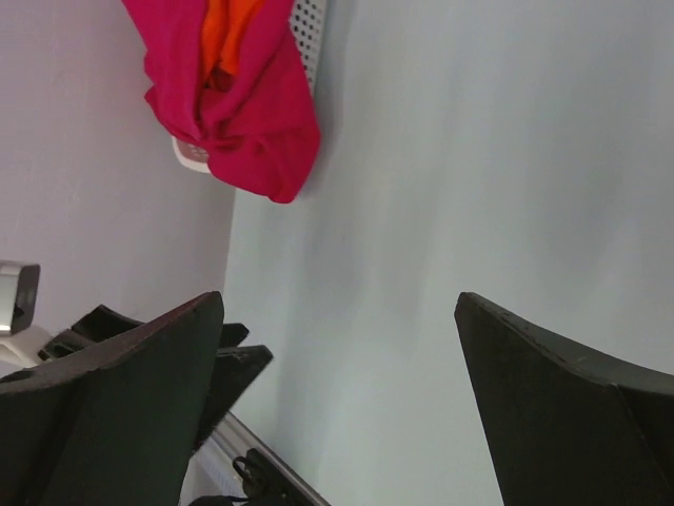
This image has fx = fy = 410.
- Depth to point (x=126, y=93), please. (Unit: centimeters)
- 57.3 centimeters.
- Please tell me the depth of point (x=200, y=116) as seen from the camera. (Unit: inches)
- 17.2 inches.
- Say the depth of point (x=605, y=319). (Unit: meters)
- 0.282 meters.
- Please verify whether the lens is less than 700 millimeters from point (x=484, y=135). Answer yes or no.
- Yes.
